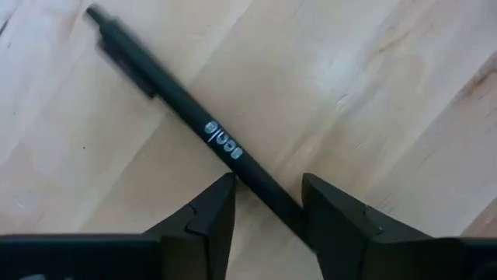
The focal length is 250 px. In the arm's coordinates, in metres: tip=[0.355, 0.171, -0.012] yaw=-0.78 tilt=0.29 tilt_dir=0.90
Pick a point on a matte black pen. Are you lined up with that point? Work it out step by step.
Matte black pen: at (194, 124)
Where the gripper would land: (273, 186)
Offset right in the picture ≈ -0.032 m
Offset up in the picture ≈ 0.028 m
Picture right, in the arm's axes = (cos(yaw), sin(yaw)) = (cos(-0.78), sin(-0.78)) = (0.711, -0.703)
Picture up, in the arm's axes = (-sin(yaw), cos(yaw)) = (0.703, 0.711)
Move = offset right * picture right + offset up * picture up = -0.032 * (0.711, -0.703) + 0.028 * (0.703, 0.711) = (-0.003, 0.042) m
Target = tip + move = (0.355, 0.171) + (-0.003, 0.042) = (0.352, 0.213) m
Length of the move = sqrt((-0.003)^2 + 0.042^2) = 0.042 m
Lined up (within 0.02 m)? 0.042 >= 0.02, so no
